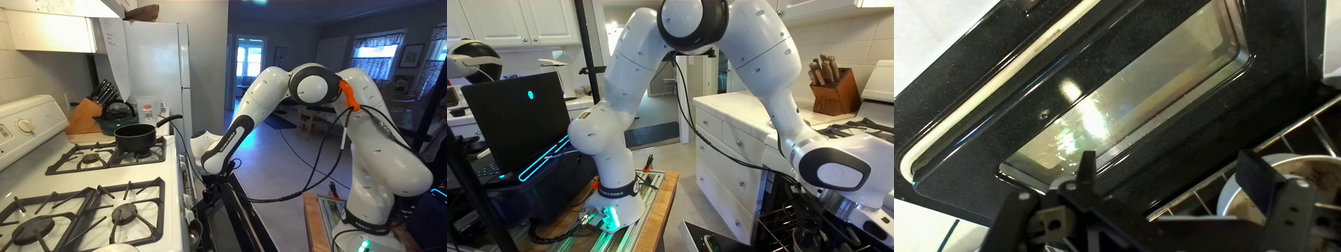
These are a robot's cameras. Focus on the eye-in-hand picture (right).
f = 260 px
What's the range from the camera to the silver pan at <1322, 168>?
about 0.274 metres
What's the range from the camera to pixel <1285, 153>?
about 0.292 metres
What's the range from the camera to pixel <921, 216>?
about 1.092 metres
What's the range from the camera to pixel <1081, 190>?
about 0.112 metres
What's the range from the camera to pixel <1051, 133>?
about 0.437 metres
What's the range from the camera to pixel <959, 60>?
about 0.307 metres
